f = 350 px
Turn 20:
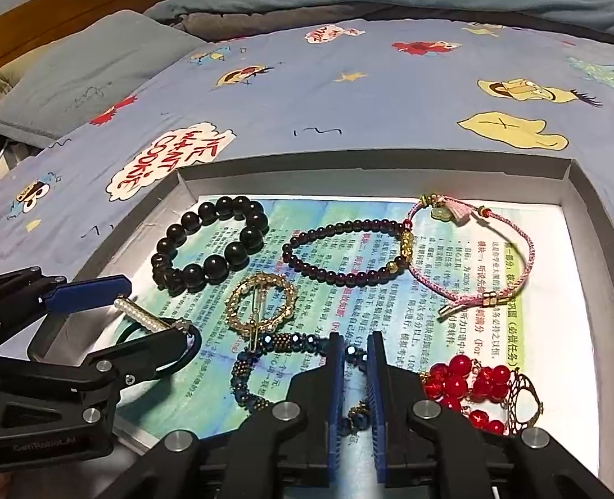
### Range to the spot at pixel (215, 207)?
approximately 25.5 cm

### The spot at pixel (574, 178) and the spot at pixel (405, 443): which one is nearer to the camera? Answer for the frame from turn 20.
the spot at pixel (405, 443)

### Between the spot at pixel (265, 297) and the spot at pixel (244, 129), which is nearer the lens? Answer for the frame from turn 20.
the spot at pixel (265, 297)

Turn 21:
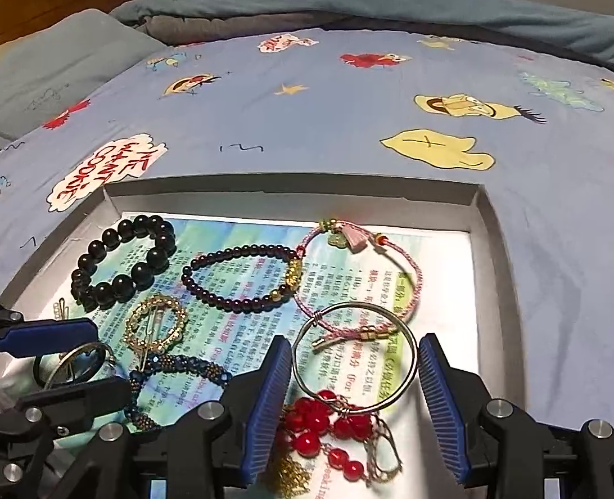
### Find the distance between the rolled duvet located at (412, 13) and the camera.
approximately 78.7 cm

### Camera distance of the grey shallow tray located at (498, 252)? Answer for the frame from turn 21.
approximately 13.8 cm

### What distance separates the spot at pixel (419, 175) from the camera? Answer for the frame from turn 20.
approximately 20.2 cm

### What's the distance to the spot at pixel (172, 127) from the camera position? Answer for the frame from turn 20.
approximately 45.1 cm

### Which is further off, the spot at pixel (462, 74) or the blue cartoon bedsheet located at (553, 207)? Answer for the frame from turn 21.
the spot at pixel (462, 74)

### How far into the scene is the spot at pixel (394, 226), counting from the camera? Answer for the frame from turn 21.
approximately 20.2 cm

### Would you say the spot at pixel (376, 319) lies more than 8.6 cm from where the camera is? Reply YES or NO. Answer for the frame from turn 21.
YES

